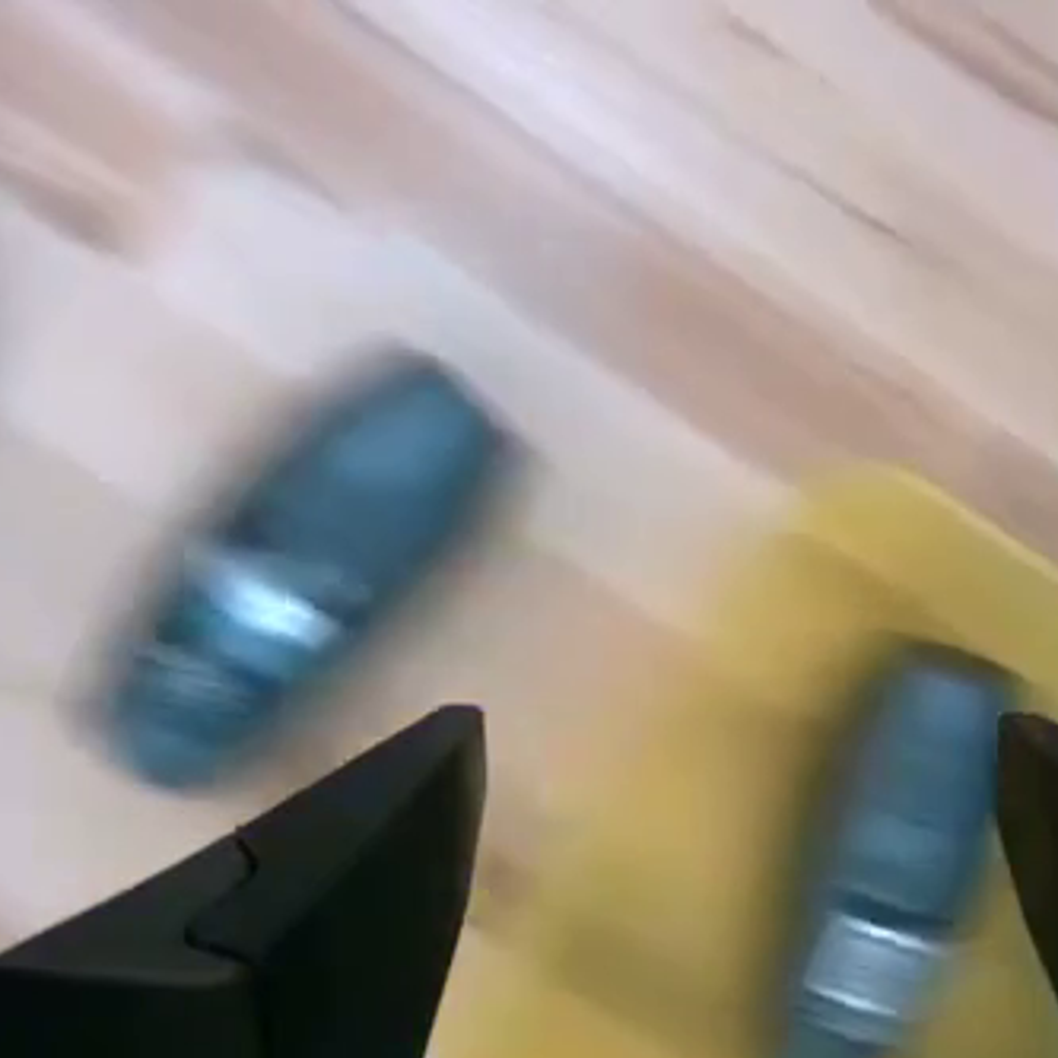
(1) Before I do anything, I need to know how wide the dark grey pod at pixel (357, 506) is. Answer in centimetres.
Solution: Around 3.9 cm across.
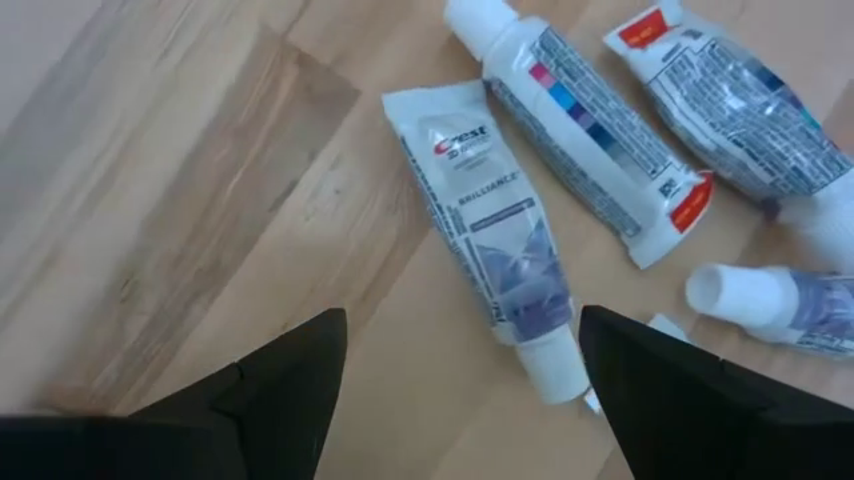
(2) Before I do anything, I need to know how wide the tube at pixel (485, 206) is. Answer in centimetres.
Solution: Around 2.8 cm across.
